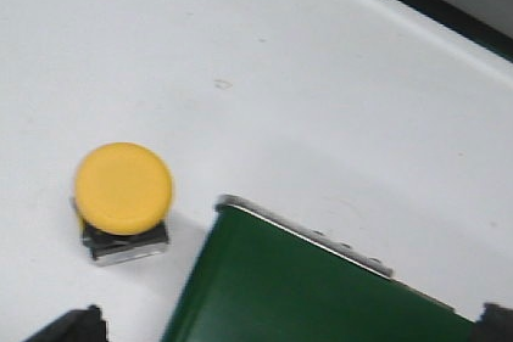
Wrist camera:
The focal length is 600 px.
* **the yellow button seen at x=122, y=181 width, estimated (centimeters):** 4
